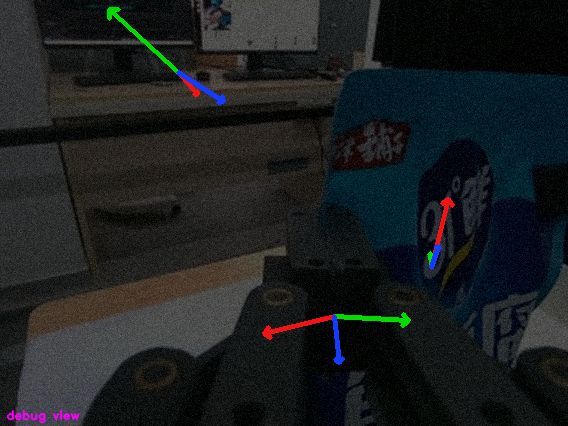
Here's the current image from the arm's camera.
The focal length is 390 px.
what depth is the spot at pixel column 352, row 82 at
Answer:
It's 4.2 inches away.
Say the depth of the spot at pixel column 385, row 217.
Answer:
It's 5.6 inches away.
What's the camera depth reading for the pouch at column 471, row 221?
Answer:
About 6.6 inches from the camera.
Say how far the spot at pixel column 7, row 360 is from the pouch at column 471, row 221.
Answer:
Around 57.1 inches, point to point.
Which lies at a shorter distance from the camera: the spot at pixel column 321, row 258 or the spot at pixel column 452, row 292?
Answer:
The spot at pixel column 321, row 258 is the nearer one.
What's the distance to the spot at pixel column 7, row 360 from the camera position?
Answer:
Estimated at 46.2 inches.
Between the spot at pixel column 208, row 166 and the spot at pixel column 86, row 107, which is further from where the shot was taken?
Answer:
The spot at pixel column 208, row 166 sits farther back.
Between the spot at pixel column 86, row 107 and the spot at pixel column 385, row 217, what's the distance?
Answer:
I'd say 53.3 inches.
